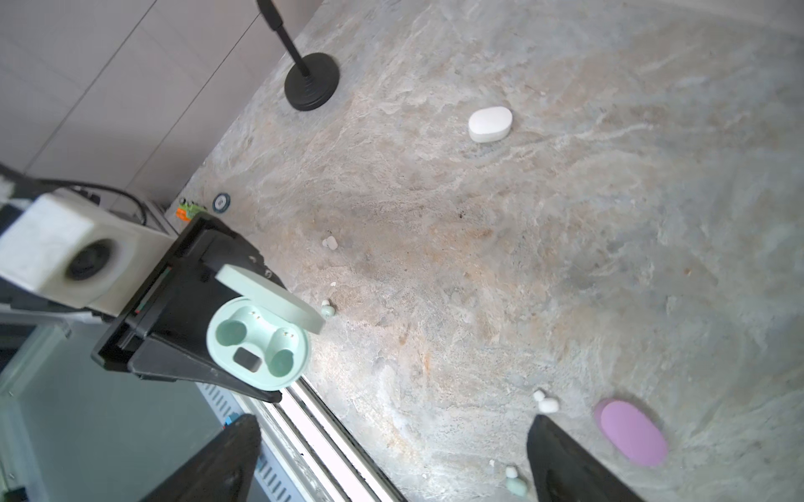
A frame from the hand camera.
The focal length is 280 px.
With respect to the gripper tips, the lateral displacement of the mint case located at (256, 343) is 8 cm left.
The remaining forward travel before the fingers are even with the mint case located at (256, 343) is 7 cm.
